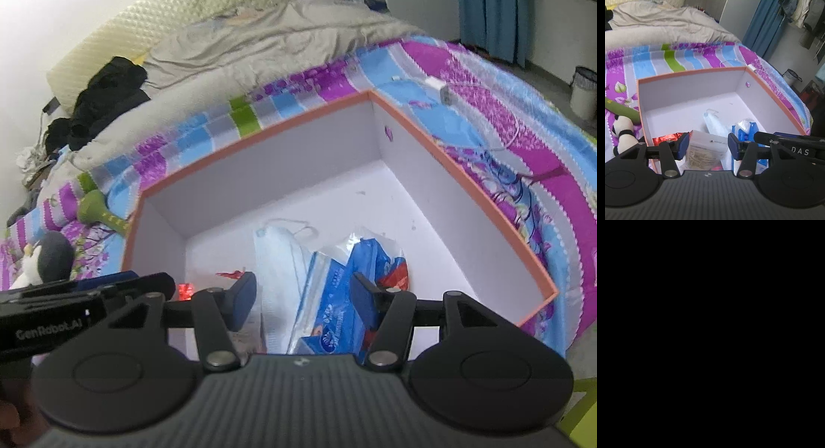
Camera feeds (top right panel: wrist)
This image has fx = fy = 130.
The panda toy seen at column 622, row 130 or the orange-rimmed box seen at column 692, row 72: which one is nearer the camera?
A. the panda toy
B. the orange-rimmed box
A.
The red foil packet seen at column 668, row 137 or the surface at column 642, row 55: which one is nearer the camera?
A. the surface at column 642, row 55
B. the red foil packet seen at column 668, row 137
B.
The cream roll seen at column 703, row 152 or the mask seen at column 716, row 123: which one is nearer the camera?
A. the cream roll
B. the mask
A.
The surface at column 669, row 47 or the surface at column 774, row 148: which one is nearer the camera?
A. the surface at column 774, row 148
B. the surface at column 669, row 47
A.
